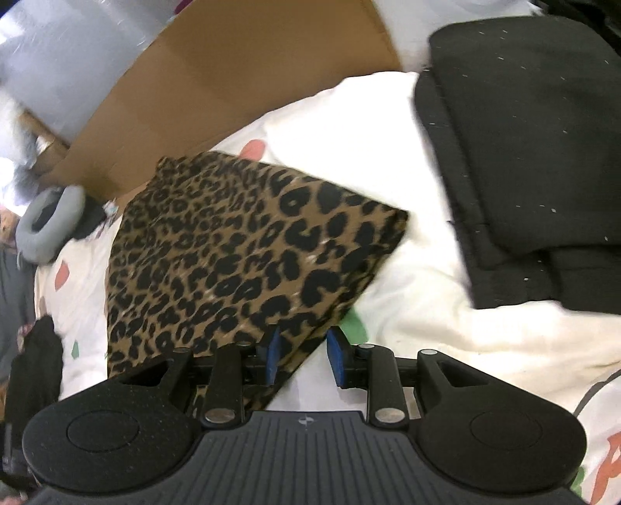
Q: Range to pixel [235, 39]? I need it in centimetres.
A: The depth is 25.8 cm.
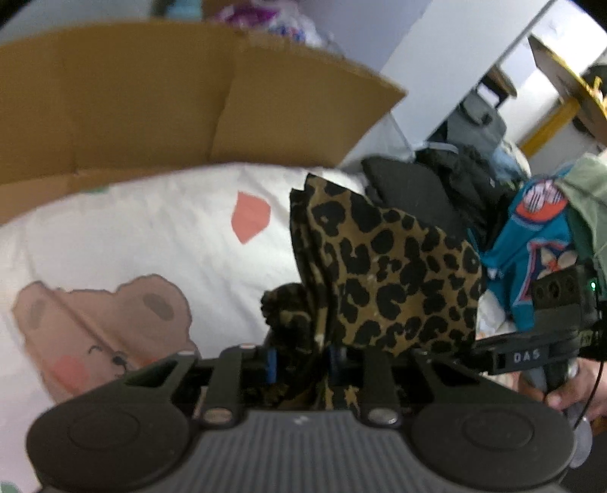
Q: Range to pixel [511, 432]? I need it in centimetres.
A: The depth is 4.2 cm.
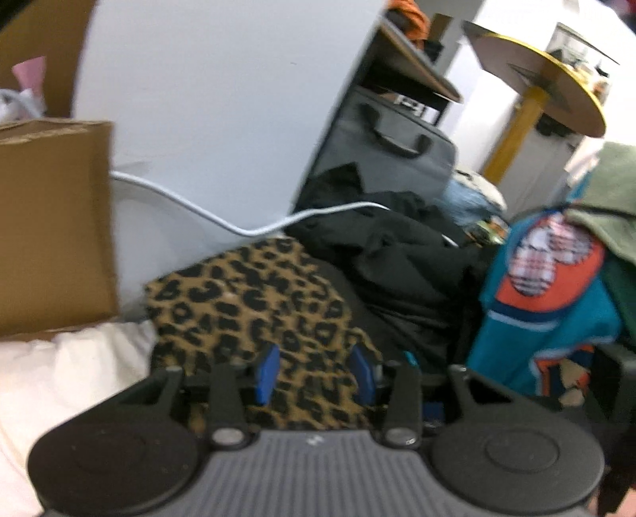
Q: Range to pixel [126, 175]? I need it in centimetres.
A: The depth is 18.0 cm.
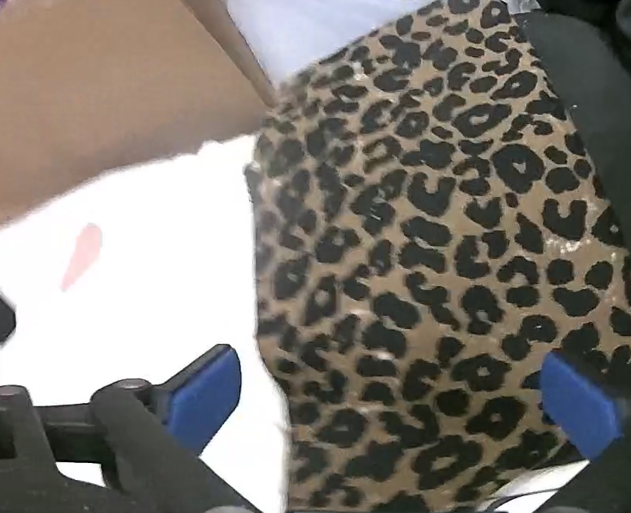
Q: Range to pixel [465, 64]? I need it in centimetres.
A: The depth is 34.8 cm.
